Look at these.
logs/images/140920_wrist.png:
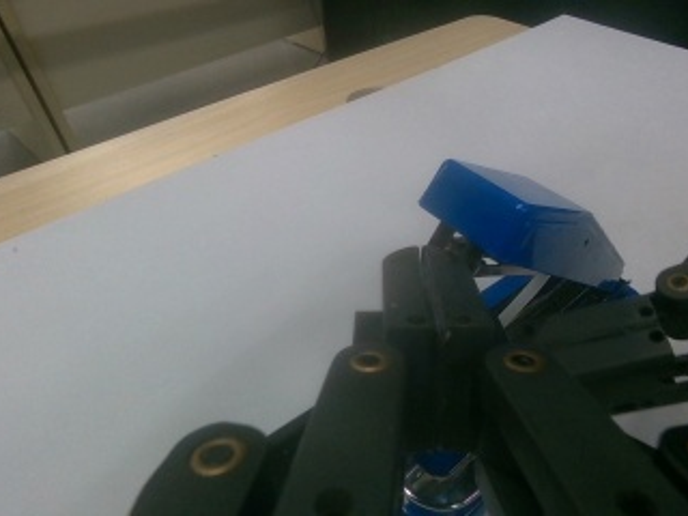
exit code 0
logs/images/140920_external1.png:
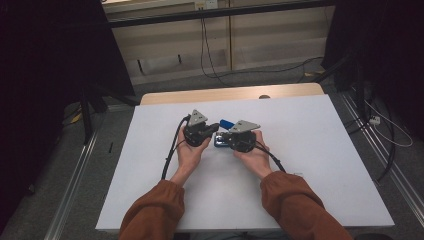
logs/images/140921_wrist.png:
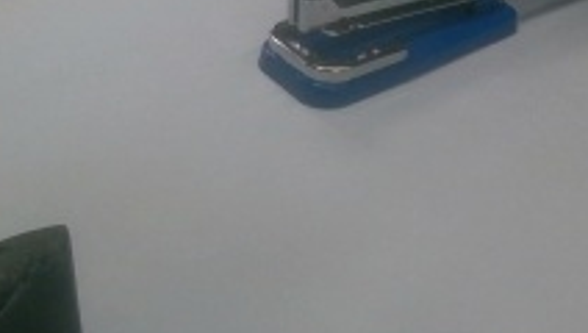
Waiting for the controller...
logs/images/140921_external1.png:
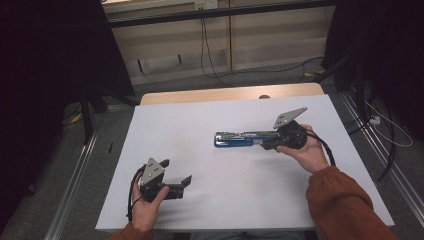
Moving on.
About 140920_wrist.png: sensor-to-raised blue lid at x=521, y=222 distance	0.09 m
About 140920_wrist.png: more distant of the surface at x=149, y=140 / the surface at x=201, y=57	the surface at x=201, y=57
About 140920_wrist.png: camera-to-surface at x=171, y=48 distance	1.33 m
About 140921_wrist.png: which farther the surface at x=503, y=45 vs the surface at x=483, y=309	the surface at x=503, y=45
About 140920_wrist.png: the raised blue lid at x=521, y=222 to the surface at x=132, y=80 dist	1.43 m
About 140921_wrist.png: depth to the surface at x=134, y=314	0.18 m
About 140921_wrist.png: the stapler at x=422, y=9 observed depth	0.29 m
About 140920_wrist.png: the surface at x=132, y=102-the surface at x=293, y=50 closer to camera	the surface at x=132, y=102
